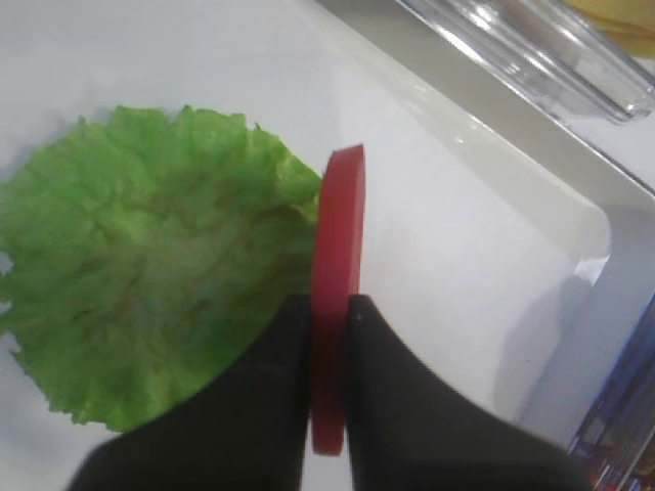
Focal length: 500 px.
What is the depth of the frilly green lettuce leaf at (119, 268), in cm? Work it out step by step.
Physical size ≈ 11.0 cm
Edges: (18, 340), (289, 149)
Size in the image = √((289 − 18)² + (340 − 149)²) = 332 px
Depth = focal length × physical size ÷ size in the image = 500 × 11.0 ÷ 332 = 16.6 cm
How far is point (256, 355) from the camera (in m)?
0.09
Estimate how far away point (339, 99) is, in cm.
20.4
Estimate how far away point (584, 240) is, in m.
0.24
